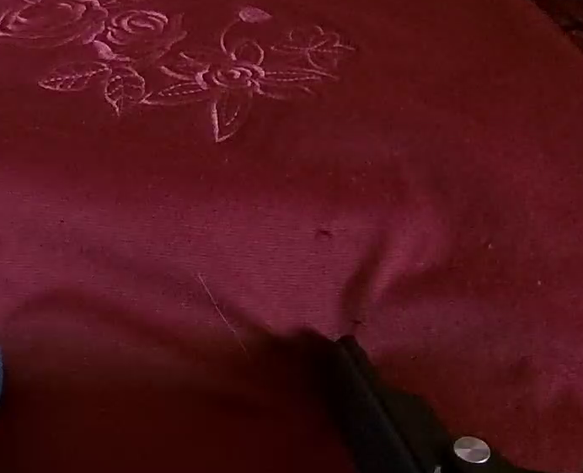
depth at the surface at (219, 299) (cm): 11.0
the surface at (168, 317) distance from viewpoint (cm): 10.8
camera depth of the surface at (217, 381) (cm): 10.8
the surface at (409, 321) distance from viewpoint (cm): 11.7
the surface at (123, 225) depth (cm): 10.5
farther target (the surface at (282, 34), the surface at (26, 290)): surface at (282, 34)
